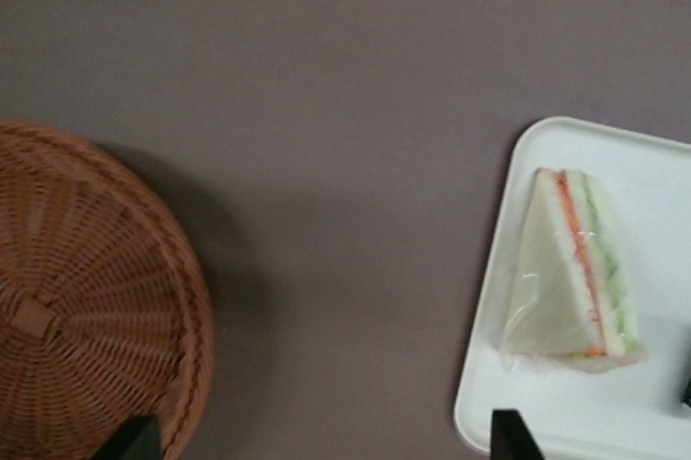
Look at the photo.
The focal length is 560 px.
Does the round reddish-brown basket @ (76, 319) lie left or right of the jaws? Left
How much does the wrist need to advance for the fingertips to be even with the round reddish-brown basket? Around 25.3 cm
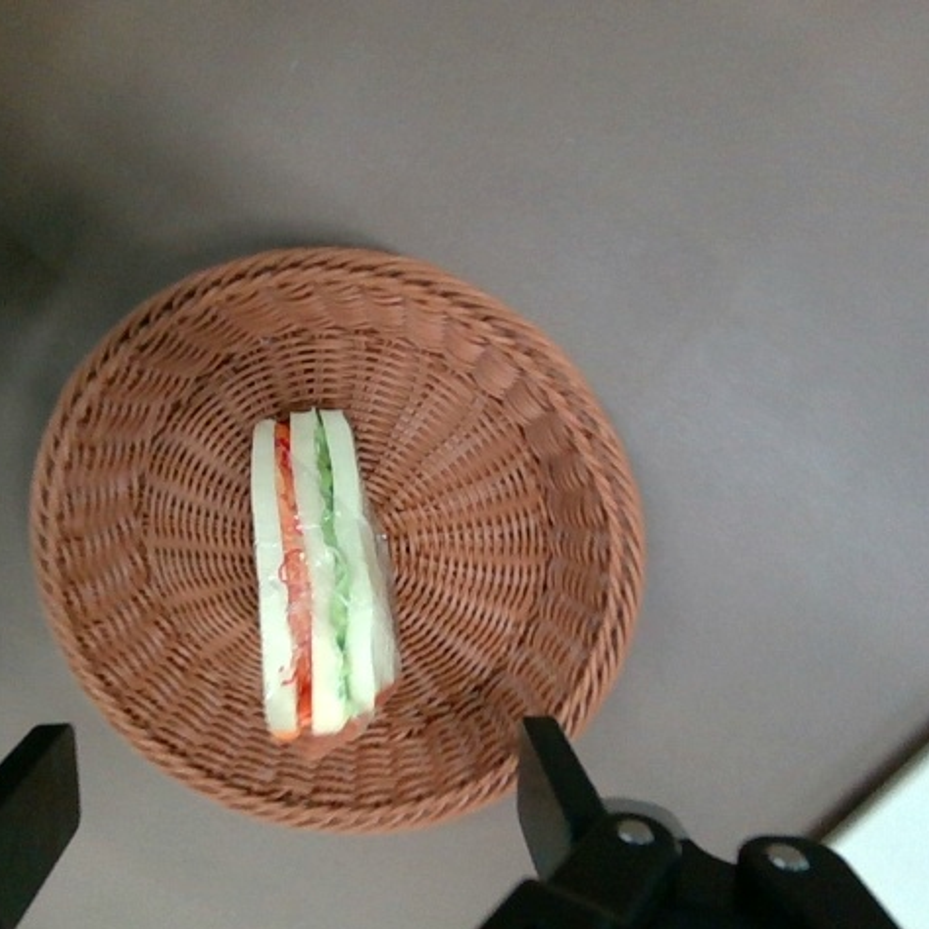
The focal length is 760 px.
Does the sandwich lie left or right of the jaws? Left
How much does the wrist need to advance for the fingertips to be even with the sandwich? Around 14.2 cm
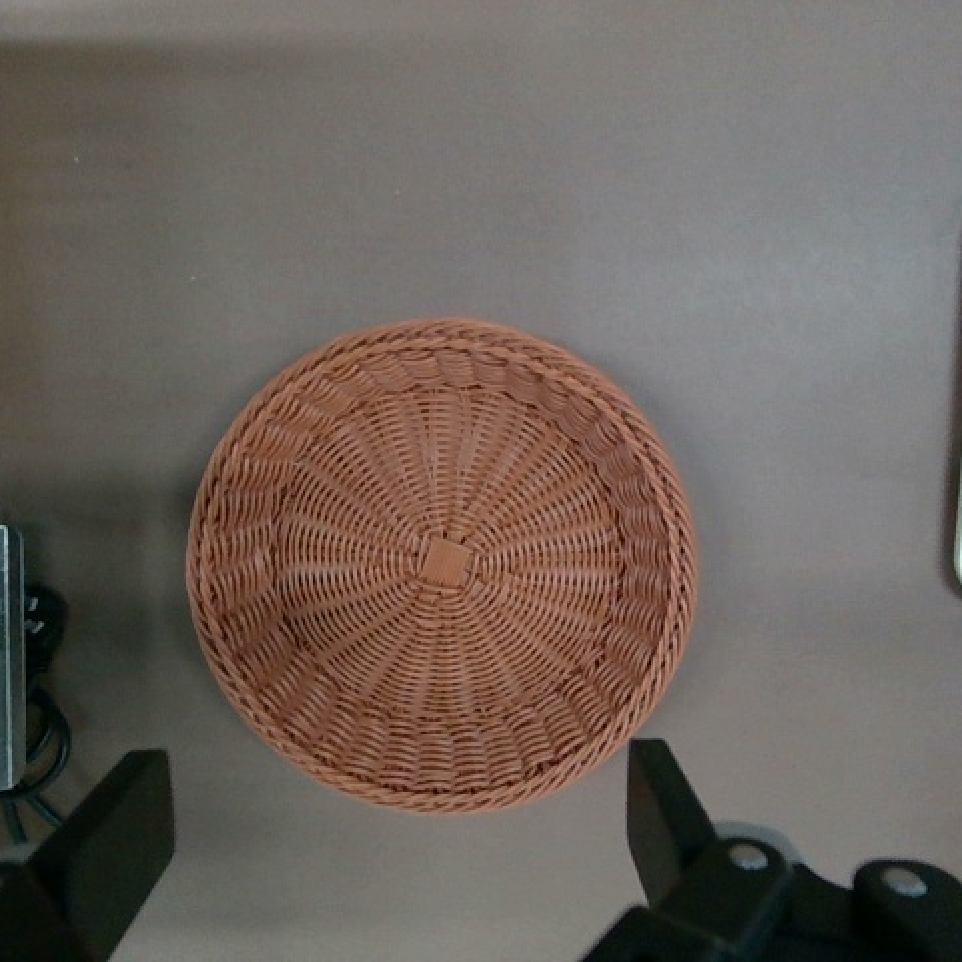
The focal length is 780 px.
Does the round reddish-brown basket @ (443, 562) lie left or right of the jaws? Left
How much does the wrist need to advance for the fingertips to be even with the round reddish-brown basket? Around 31.6 cm
